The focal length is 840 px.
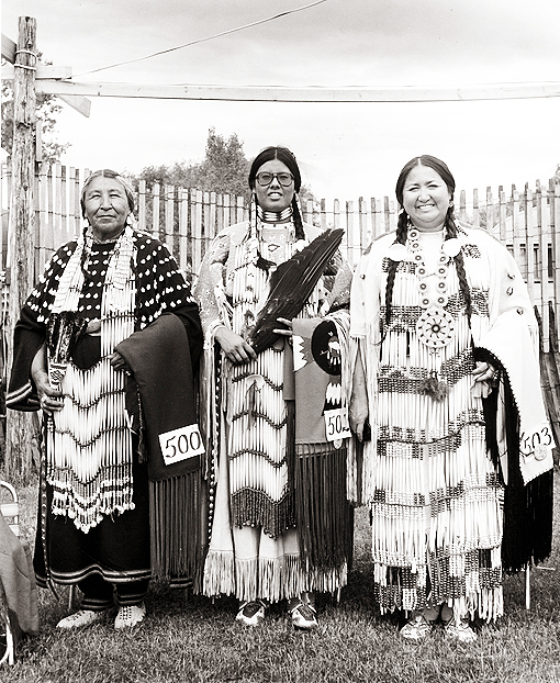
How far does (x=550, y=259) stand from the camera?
6.93m

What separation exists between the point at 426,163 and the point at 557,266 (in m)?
3.88

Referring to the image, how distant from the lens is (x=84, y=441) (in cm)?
346

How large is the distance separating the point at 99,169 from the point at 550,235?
4489 millimetres

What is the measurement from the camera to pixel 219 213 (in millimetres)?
6875

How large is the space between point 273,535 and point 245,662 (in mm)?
559

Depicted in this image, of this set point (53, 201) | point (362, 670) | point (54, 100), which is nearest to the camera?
point (362, 670)

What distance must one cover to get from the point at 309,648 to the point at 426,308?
4.56ft

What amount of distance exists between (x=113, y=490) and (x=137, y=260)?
3.18ft

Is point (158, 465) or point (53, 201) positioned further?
point (53, 201)

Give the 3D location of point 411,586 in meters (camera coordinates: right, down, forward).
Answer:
(0.52, 0.98, 3.33)

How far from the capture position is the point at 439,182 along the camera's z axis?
3.31 m

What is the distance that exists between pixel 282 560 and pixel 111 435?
2.96 ft

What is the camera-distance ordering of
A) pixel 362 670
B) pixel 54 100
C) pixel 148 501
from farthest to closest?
pixel 54 100
pixel 148 501
pixel 362 670

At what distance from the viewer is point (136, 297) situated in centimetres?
353

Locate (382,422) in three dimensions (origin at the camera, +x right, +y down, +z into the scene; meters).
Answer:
(0.41, 0.32, 3.36)

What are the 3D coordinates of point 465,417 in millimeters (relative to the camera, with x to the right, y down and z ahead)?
(729, 301, 3293)

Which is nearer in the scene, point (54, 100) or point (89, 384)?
point (89, 384)

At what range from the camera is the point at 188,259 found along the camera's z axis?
21.7 ft

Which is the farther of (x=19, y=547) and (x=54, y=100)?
(x=54, y=100)

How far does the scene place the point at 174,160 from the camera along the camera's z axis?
84.1 feet

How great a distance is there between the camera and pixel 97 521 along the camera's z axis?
11.4 ft

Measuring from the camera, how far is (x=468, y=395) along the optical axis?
10.8ft
